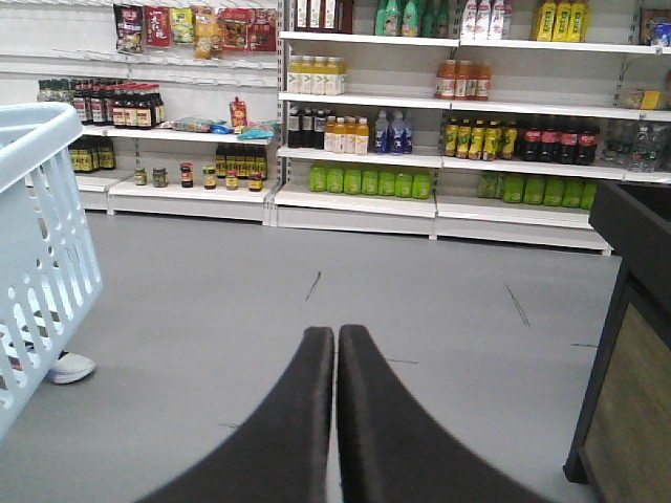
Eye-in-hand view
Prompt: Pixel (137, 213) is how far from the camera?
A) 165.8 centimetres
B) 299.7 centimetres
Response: B)

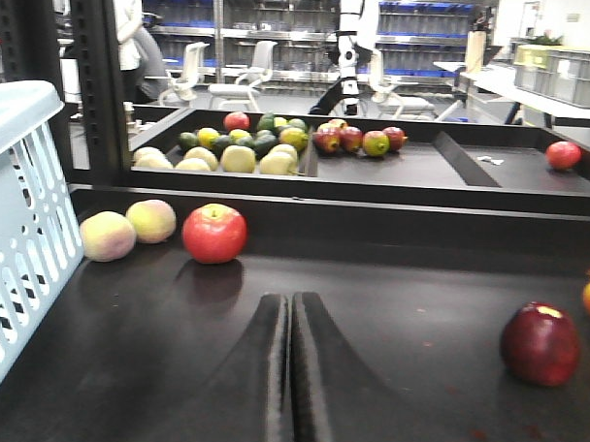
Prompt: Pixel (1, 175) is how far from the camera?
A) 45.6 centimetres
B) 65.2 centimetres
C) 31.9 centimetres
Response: C)

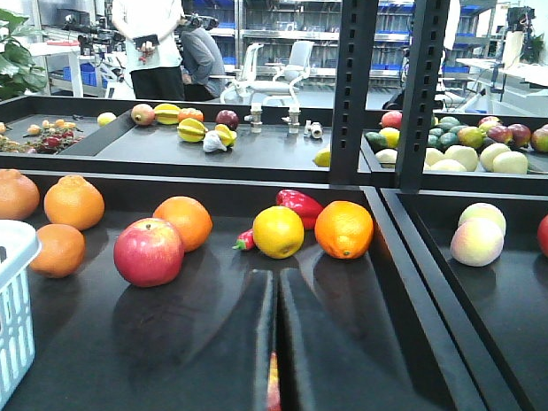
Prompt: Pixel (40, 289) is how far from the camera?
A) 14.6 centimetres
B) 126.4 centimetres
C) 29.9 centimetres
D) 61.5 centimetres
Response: D)

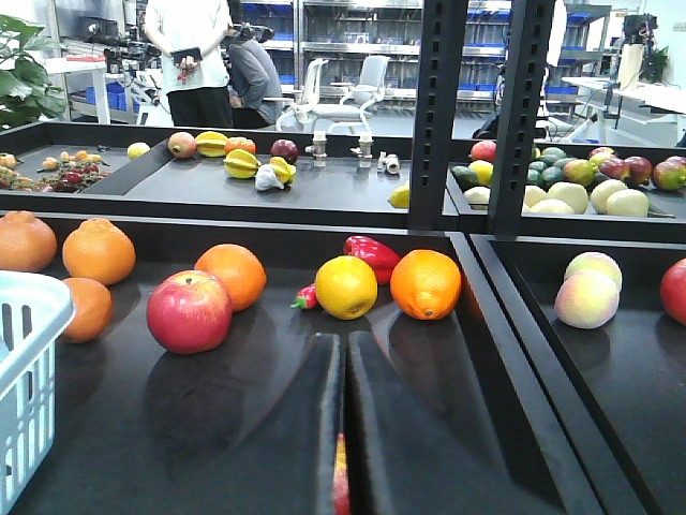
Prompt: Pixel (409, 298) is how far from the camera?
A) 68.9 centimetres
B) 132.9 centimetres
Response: A)

